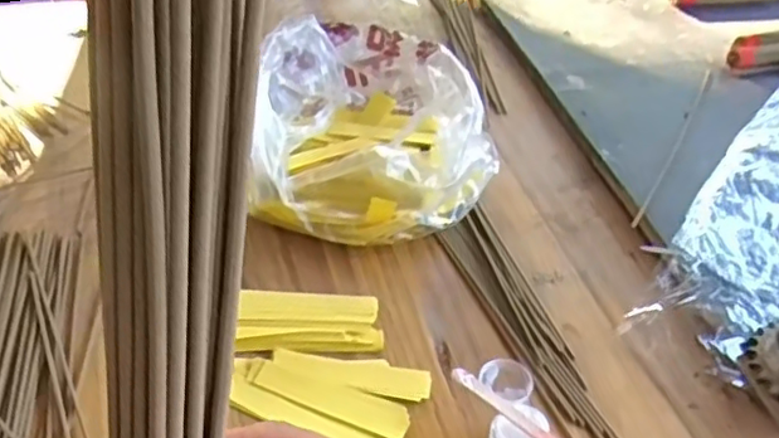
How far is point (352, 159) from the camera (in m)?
0.611
